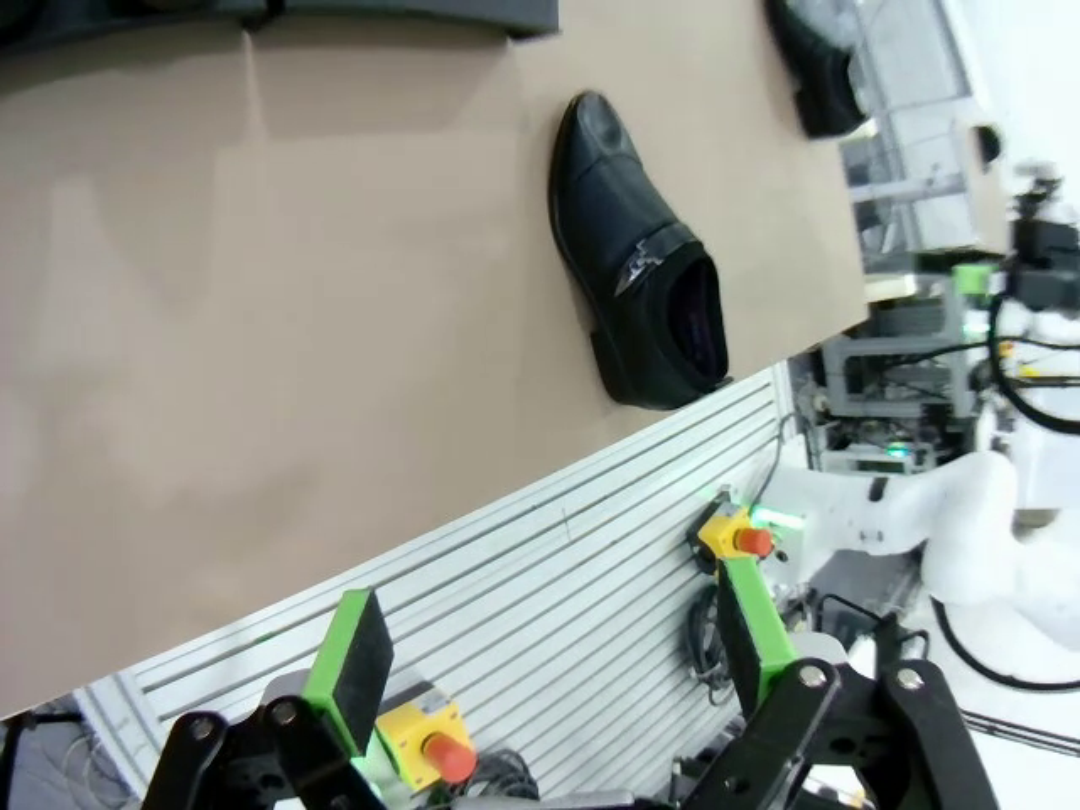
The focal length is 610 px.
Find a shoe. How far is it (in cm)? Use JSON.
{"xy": [643, 270], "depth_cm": 44.4}
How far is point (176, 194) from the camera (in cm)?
29.8
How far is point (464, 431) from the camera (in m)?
0.434
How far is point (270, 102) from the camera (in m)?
0.328
